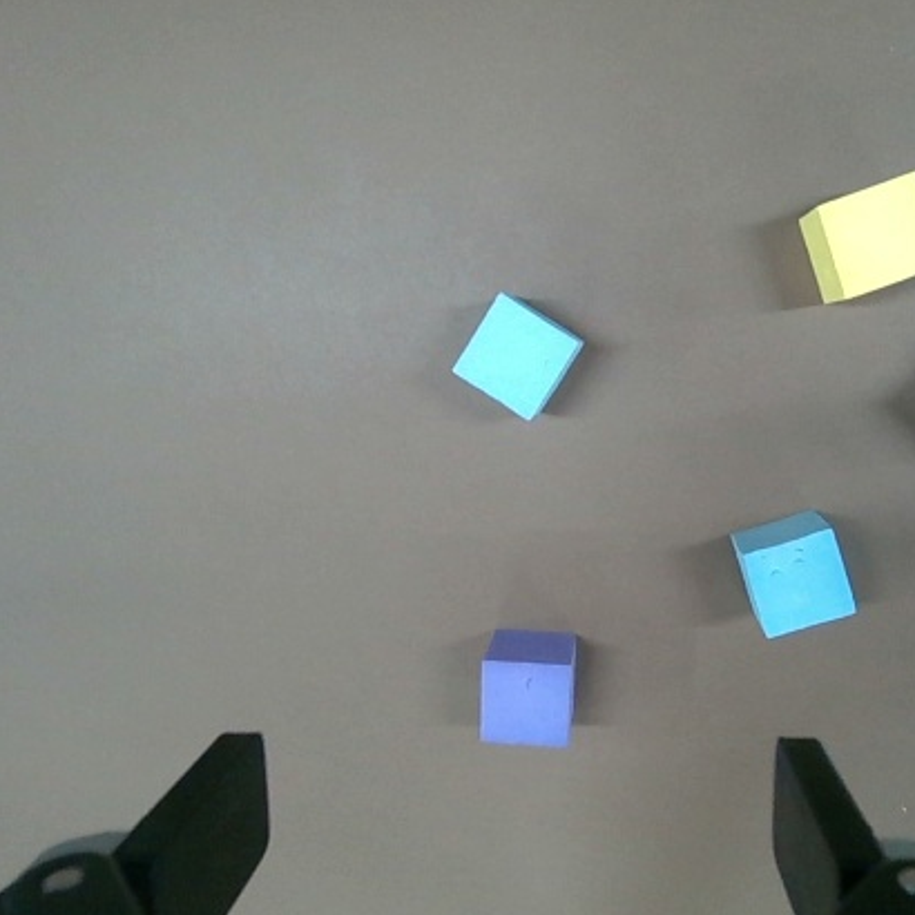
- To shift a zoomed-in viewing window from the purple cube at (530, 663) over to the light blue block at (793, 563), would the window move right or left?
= right
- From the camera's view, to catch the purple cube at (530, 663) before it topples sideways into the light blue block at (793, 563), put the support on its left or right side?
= right
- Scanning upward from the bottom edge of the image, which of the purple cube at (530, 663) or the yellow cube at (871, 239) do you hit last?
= the yellow cube
